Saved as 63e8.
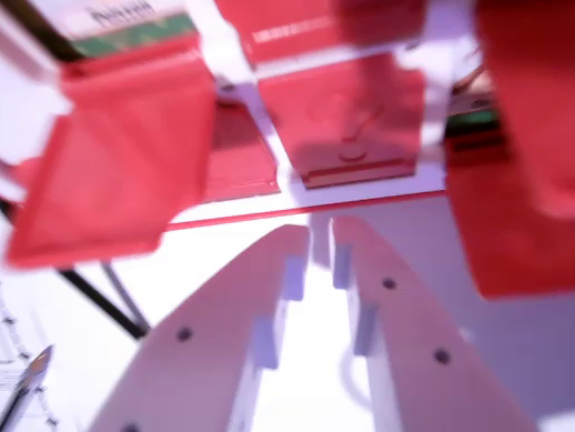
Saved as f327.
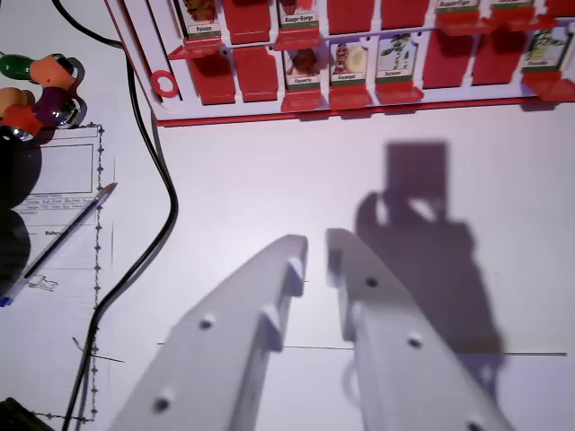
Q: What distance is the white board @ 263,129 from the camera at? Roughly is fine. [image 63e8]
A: 76mm
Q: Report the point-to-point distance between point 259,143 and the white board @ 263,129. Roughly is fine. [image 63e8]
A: 3mm
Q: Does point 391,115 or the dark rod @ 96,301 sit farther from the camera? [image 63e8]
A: the dark rod @ 96,301
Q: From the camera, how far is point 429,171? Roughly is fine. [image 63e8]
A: 85mm
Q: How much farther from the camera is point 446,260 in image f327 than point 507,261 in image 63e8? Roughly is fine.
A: 152mm
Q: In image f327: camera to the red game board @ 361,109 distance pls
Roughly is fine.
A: 234mm
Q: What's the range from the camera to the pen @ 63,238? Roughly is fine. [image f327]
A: 257mm
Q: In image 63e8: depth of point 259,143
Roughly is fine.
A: 76mm
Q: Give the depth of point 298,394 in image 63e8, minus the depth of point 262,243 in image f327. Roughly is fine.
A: -102mm
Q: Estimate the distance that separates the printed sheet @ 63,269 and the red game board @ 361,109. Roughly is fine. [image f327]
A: 272mm
